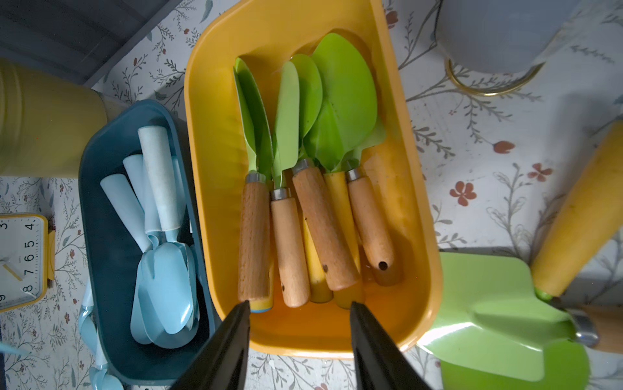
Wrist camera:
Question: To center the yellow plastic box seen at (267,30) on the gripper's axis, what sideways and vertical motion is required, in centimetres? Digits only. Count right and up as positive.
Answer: (-3.2, 12.0)

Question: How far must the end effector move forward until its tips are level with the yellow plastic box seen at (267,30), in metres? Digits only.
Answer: 0.163

